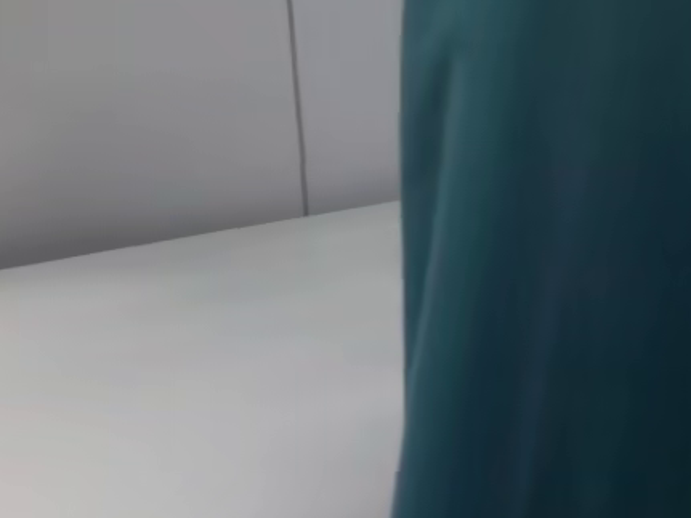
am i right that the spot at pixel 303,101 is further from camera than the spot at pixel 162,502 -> Yep
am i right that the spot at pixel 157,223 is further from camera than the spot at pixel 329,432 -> Yep
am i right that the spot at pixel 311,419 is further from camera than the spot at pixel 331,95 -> Nope
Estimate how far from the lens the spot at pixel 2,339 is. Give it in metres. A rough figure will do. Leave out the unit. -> 0.54
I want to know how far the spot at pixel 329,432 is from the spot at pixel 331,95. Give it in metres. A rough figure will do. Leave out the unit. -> 0.42
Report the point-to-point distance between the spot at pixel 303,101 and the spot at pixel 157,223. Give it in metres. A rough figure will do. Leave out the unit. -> 0.15
